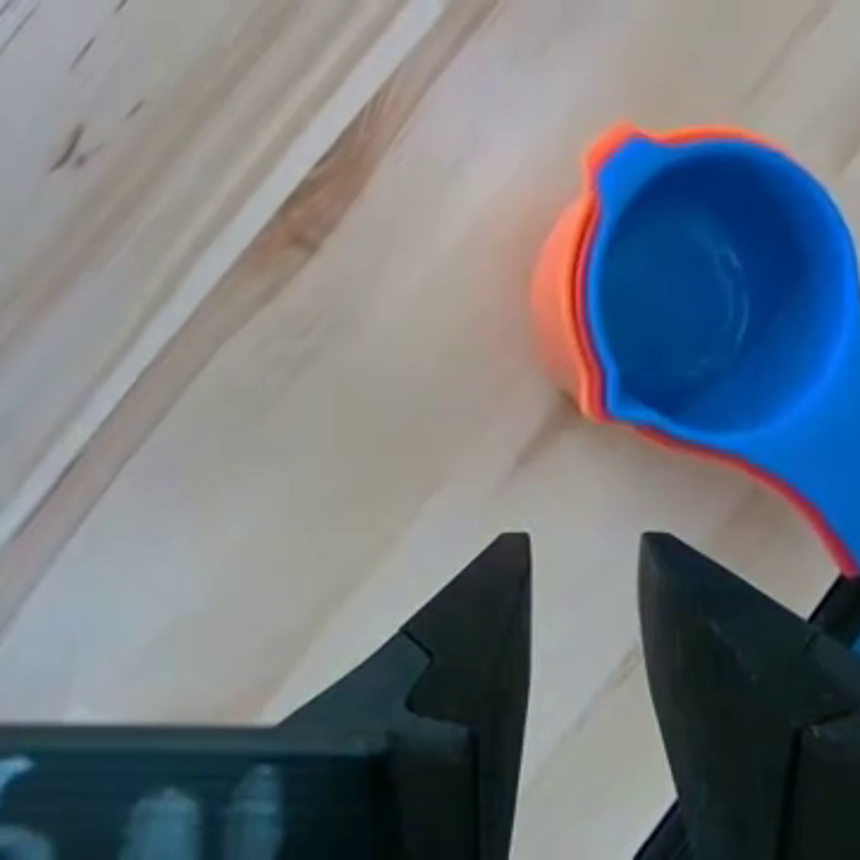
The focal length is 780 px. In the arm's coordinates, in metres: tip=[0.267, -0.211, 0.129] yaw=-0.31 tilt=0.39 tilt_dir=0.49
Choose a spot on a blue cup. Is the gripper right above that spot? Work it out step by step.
Blue cup: at (732, 302)
Going straight down, the gripper lands at: (436, 467)
Offset right in the image ≈ 0.090 m
Offset up in the image ≈ 0.051 m
Image right, in the arm's axes = (cos(yaw), sin(yaw)) = (cos(-0.31), sin(-0.31)) = (0.952, -0.305)
Image up, in the arm's axes = (-sin(yaw), cos(yaw)) = (0.305, 0.952)
Move = offset right * image right + offset up * image up = 0.090 * (0.952, -0.305) + 0.051 * (0.305, 0.952) = (0.101, 0.021) m
Target = tip + move = (0.267, -0.211) + (0.101, 0.021) = (0.368, -0.190) m
Distance to move = sqrt(0.101^2 + 0.021^2) = 0.103 m
Lined up (within 0.02 m)? 0.103 >= 0.02, so no
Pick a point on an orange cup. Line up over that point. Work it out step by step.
Orange cup: at (567, 285)
Going straight down, the gripper lands at: (436, 467)
Offset right in the image ≈ 0.024 m
Offset up in the image ≈ 0.050 m
Image right, in the arm's axes = (cos(yaw), sin(yaw)) = (cos(-0.31), sin(-0.31)) = (0.952, -0.305)
Image up, in the arm's axes = (-sin(yaw), cos(yaw)) = (0.305, 0.952)
Move = offset right * image right + offset up * image up = 0.024 * (0.952, -0.305) + 0.050 * (0.305, 0.952) = (0.038, 0.040) m
Target = tip + move = (0.267, -0.211) + (0.038, 0.040) = (0.305, -0.171) m
Distance to move = sqrt(0.038^2 + 0.040^2) = 0.055 m
Already lined up (within 0.02 m)? 0.055 >= 0.02, so no
